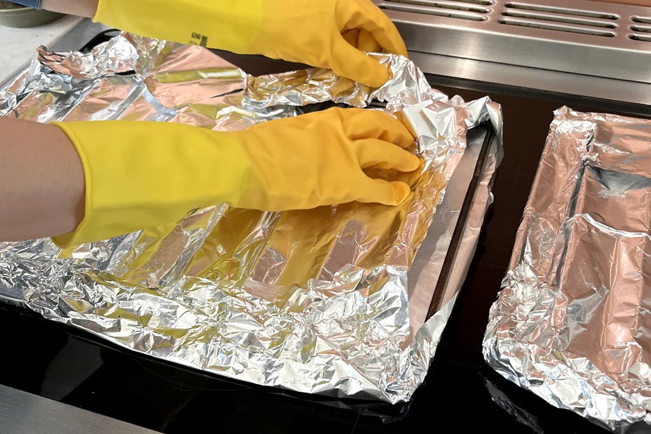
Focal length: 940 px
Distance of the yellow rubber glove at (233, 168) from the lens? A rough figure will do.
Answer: approx. 73 cm
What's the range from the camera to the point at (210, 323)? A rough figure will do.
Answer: approx. 74 cm
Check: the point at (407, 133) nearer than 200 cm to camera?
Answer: yes
